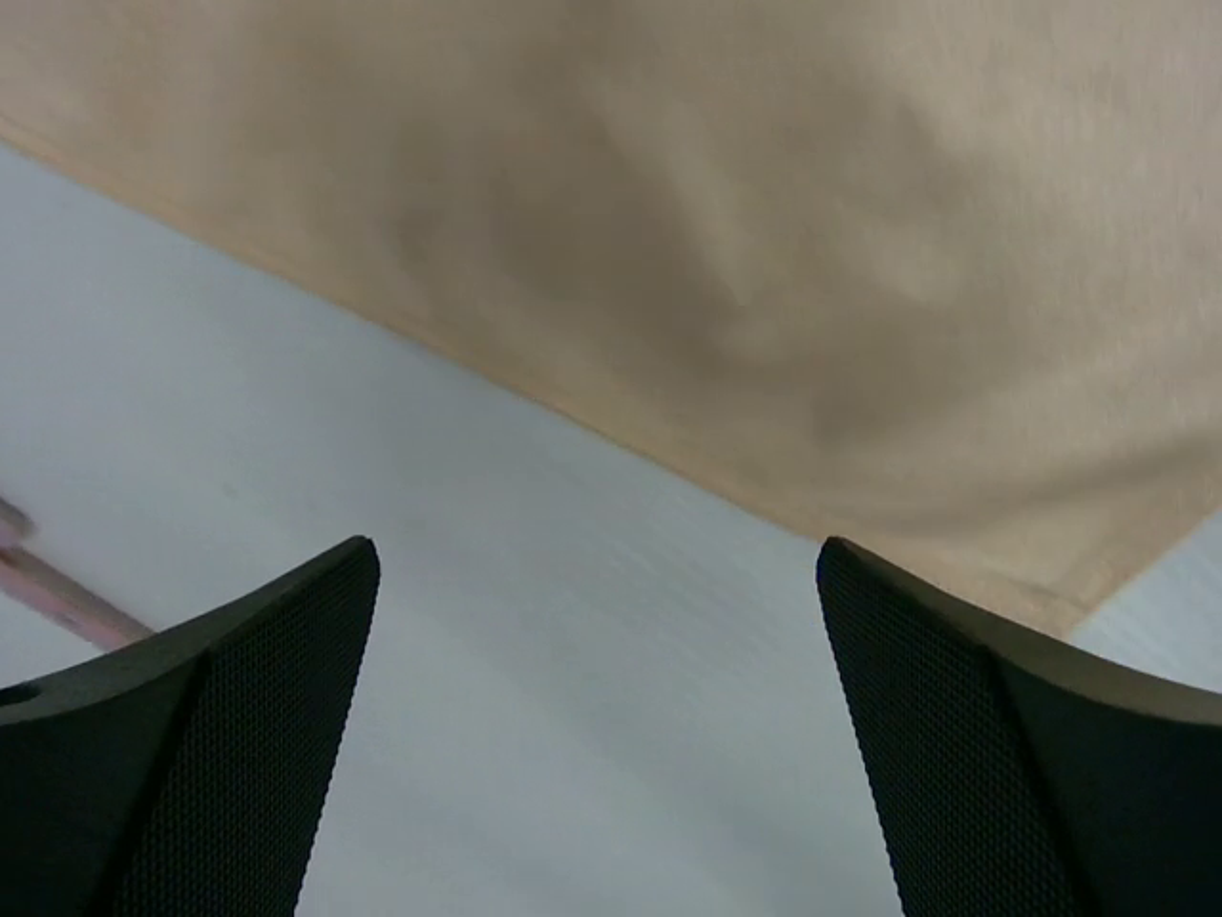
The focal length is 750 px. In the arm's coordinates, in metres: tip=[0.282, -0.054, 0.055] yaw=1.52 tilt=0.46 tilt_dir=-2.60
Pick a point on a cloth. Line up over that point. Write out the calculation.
Cloth: at (871, 262)
Going straight down, the gripper lands at: (640, 461)
Gap right in the image ≈ 0.045 m
Gap up in the image ≈ 0.051 m
Image right, in the arm's axes = (cos(yaw), sin(yaw)) = (cos(1.52), sin(1.52)) = (0.051, 0.999)
Image up, in the arm's axes = (-sin(yaw), cos(yaw)) = (-0.999, 0.051)
Move = gap right × image right + gap up × image up = 0.045 × (0.051, 0.999) + 0.051 × (-0.999, 0.051) = (-0.049, 0.048) m
New position = tip + move = (0.282, -0.054) + (-0.049, 0.048) = (0.233, -0.006) m
Length of the move = √((-0.049)² + 0.048²) = 0.069 m
Lined up before the move (within 0.02 m)? 0.069 ≥ 0.02, so no
